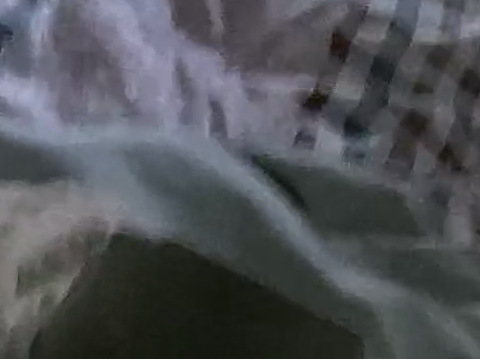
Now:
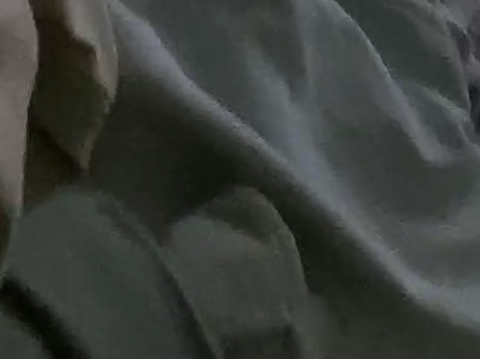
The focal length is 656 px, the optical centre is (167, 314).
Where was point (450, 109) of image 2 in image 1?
out of view
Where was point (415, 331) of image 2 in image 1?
out of view
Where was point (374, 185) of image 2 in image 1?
out of view
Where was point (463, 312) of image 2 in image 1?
out of view
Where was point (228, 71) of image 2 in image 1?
out of view
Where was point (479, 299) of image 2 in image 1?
out of view
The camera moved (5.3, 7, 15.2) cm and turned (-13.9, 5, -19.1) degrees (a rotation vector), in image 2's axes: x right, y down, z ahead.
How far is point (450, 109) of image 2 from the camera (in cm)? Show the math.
Same point in image 1: out of view, so can't triangulate
Depth by eye ≈ 30.9 cm
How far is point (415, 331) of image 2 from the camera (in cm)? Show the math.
Same point in image 1: out of view, so can't triangulate
Depth by eye ≈ 27.2 cm
